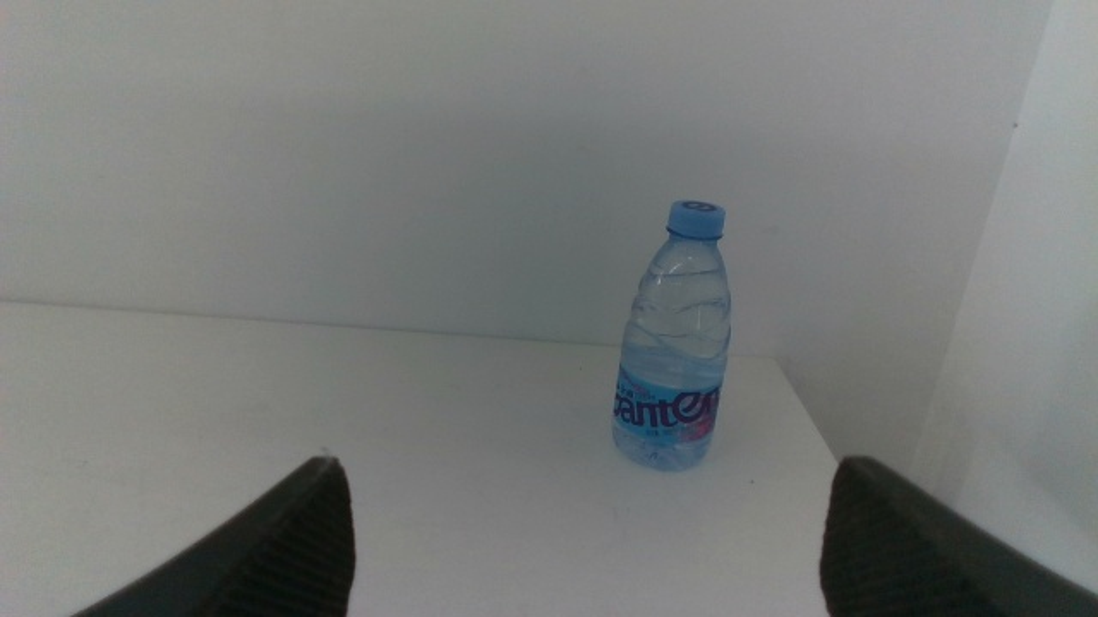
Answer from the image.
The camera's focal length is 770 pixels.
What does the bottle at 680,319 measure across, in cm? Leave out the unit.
6.0
